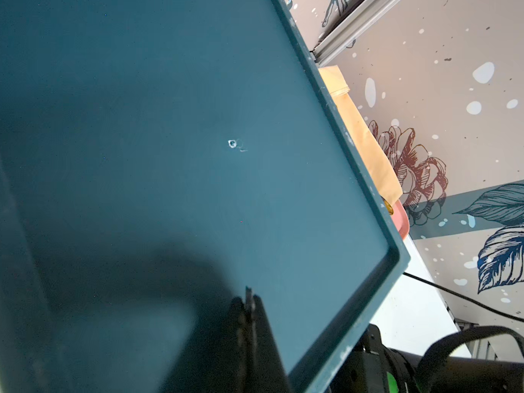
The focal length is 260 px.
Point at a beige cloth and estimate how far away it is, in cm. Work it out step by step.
Location: (378, 165)
Endpoints: (328, 66), (396, 201)
Size in the image = sqrt((396 - 328)**2 + (201 - 66)**2) = 151 px
Actual size ~ 31.9 cm
Depth = focal length * actual size / size in the image = 260 * 31.9 / 151 = 54.9 cm
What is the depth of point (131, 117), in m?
0.10
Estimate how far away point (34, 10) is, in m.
0.09
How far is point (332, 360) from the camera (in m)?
0.11
